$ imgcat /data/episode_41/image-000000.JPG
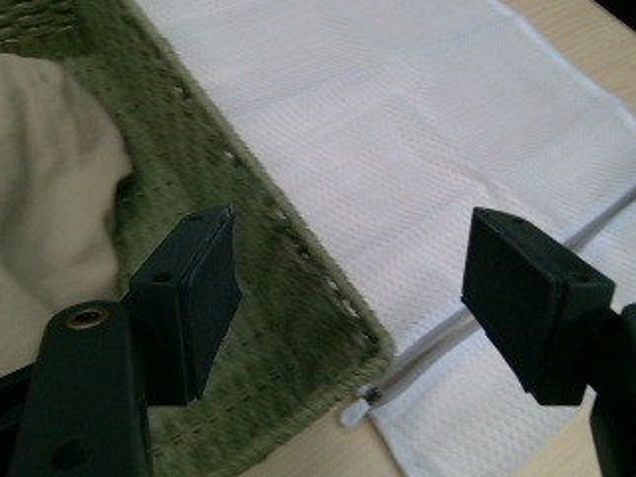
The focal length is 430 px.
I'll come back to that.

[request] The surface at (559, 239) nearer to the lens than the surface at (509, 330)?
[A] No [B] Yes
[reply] [A]
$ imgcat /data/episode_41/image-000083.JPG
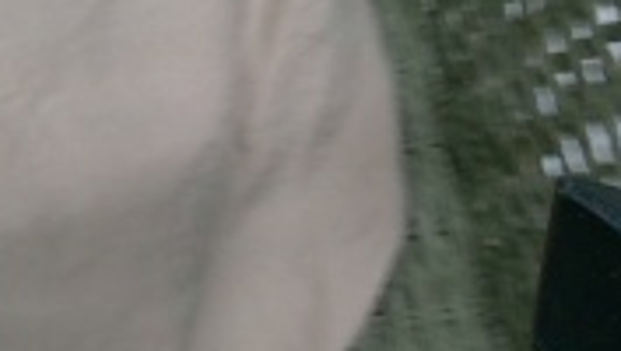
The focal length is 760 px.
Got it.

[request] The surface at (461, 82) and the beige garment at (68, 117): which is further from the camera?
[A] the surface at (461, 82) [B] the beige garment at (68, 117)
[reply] [A]
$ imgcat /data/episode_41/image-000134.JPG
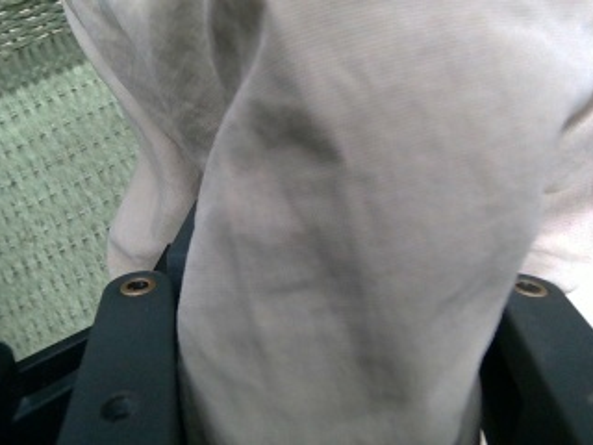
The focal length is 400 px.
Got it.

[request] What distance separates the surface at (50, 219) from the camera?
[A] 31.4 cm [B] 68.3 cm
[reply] [A]
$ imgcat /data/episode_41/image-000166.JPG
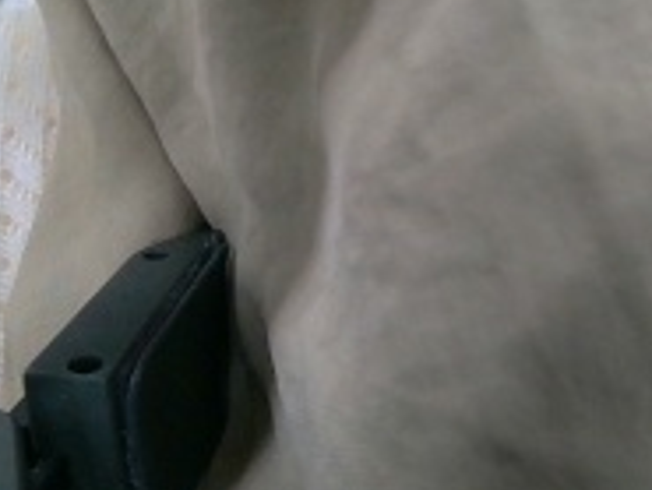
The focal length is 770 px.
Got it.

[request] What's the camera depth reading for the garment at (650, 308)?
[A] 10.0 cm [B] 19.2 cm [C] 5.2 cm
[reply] [C]
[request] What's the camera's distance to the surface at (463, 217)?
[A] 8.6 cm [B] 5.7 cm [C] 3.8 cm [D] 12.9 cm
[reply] [B]
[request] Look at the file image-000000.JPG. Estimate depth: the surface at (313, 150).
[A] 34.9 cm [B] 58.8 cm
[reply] [A]
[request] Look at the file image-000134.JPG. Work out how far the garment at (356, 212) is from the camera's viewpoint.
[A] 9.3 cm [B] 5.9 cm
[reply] [B]
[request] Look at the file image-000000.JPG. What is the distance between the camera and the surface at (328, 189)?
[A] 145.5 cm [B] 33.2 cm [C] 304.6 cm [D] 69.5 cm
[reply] [B]
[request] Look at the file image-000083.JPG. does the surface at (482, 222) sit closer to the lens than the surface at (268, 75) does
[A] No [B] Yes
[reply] [A]
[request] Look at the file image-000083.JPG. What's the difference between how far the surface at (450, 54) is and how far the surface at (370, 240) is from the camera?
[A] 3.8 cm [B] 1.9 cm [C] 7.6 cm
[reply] [A]
